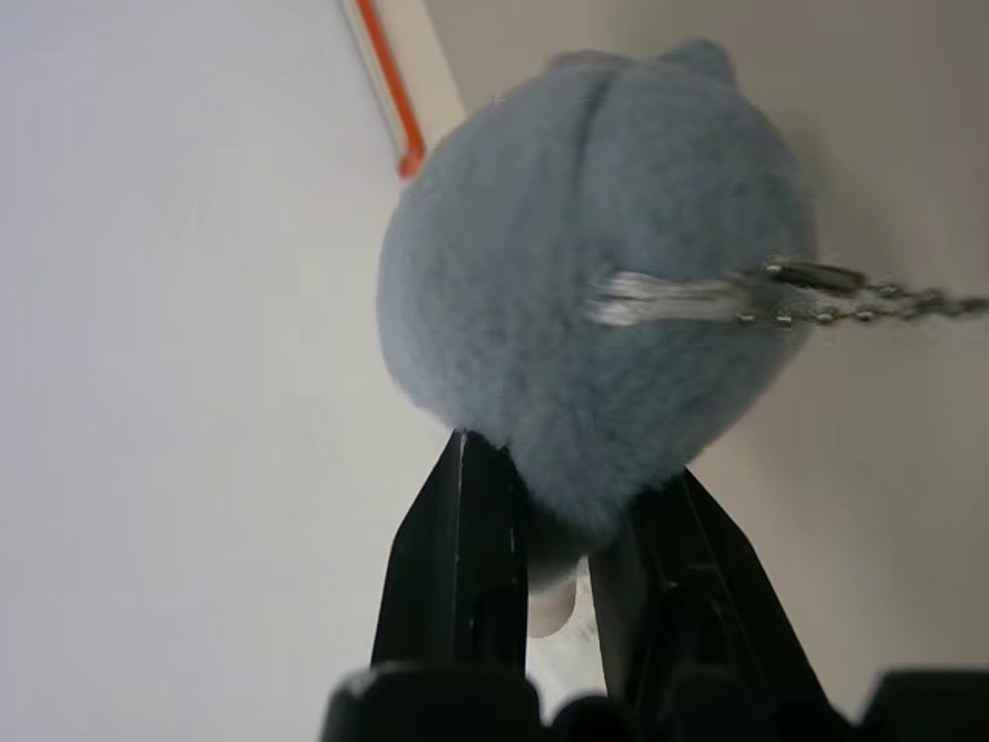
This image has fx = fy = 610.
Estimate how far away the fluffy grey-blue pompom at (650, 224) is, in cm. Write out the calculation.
Physical span ≈ 5.3 cm
Endpoints: (439, 418), (766, 119)
Span in the image = √((766 − 439)² + (418 − 119)²) = 443 px
Distance = focal length × physical span ÷ span in the image = 610 × 5.3 ÷ 443 = 7.3 cm
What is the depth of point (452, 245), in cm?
7.5
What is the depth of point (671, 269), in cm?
6.4
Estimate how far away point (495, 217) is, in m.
0.072
